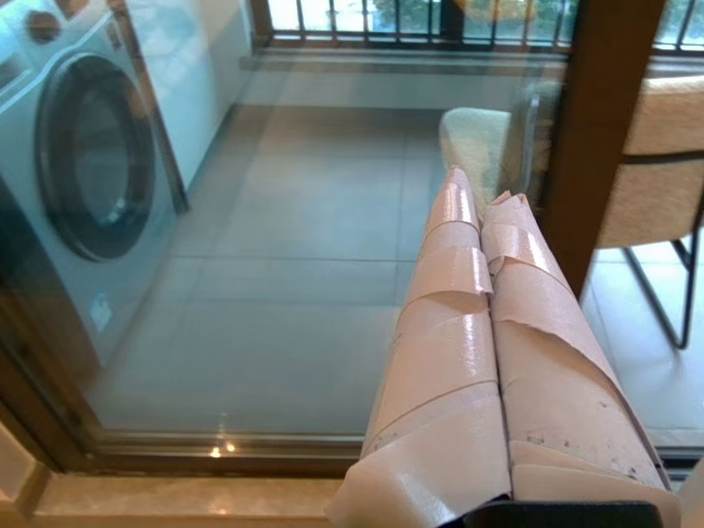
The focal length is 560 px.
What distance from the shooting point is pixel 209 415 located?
1.12 metres

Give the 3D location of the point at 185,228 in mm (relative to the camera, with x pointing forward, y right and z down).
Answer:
(798, -221, -49)

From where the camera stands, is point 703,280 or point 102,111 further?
point 703,280

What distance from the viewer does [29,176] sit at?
29.79 inches

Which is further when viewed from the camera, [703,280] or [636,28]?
[703,280]

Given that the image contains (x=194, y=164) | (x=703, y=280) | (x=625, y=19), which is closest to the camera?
(x=625, y=19)

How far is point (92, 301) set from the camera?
91.6 centimetres

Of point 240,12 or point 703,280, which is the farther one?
point 703,280

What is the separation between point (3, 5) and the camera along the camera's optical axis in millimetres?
605

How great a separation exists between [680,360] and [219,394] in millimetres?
1148

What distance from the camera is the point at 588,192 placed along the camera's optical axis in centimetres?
65.6

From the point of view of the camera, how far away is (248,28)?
1.959 ft

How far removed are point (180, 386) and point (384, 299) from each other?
1.444 ft

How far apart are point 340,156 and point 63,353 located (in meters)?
0.62

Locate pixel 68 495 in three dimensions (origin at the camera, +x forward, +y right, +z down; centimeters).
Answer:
(120.5, -55.8, 46.3)

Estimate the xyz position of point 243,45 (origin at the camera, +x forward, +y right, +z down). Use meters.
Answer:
(0.610, -0.111, -0.230)

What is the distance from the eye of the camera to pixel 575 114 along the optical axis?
1.945 feet

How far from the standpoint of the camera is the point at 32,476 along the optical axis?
1.16 m

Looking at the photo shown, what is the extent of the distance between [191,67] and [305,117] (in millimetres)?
130

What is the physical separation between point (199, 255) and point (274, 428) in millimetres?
457

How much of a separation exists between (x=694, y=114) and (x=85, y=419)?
4.114 ft

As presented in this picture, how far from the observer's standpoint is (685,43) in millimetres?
2067

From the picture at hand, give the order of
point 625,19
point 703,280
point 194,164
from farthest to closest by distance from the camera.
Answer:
point 703,280 → point 194,164 → point 625,19
